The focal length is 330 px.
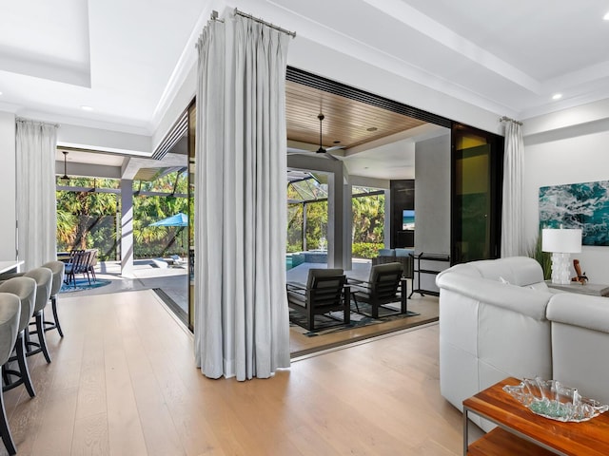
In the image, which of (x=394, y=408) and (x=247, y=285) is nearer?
(x=394, y=408)

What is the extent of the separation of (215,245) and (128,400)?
124 centimetres

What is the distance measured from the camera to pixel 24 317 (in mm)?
2246

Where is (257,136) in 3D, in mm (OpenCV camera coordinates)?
(-394, -768, 2783)

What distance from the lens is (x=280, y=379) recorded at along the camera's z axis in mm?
2684

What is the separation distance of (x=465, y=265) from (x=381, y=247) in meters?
11.3

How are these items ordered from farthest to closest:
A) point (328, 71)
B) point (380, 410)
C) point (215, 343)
point (328, 71)
point (215, 343)
point (380, 410)

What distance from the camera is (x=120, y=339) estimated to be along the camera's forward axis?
3629 millimetres

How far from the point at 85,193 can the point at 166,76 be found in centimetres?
818

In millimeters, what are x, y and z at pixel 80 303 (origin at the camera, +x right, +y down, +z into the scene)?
(-3584, 1210, 5324)

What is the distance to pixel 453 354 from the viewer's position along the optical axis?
84.9 inches

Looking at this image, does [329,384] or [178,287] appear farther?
[178,287]

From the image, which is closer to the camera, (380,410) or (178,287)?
(380,410)

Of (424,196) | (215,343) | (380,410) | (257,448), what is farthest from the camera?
(424,196)

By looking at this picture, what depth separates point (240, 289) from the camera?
265 cm

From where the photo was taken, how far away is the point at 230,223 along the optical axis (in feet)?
8.84

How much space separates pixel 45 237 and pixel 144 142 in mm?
2277

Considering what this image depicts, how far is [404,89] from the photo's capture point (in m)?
4.00

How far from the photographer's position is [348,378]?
271cm

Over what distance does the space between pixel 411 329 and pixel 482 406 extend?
109 inches

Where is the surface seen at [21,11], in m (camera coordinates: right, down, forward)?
(-2.67, -2.04, 3.14)

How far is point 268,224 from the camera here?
2.79 metres

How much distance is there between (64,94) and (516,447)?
6063 mm
